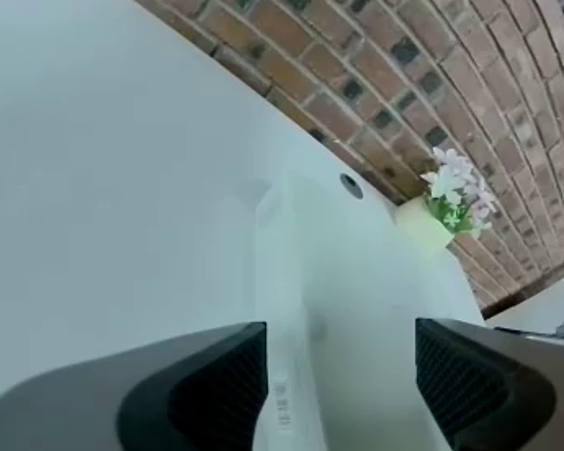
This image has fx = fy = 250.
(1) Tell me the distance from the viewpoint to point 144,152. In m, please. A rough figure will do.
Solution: approximately 0.22 m
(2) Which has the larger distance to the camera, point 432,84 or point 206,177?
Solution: point 432,84
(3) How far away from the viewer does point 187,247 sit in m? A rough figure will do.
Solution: approximately 0.20 m
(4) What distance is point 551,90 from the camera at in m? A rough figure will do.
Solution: approximately 0.27 m
